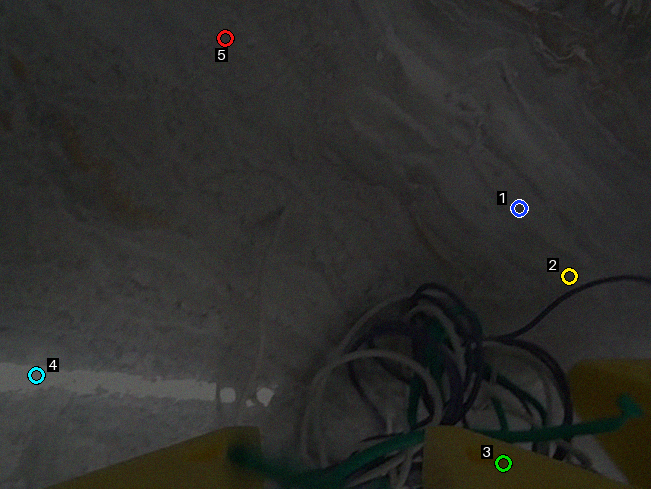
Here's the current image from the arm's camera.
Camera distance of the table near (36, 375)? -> 13.2 centimetres
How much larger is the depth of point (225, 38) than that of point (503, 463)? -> 5.9 centimetres
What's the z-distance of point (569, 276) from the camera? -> 22.2 centimetres
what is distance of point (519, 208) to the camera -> 19.8 centimetres
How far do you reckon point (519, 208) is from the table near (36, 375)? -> 15.6 centimetres
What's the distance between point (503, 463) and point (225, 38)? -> 10.8 centimetres
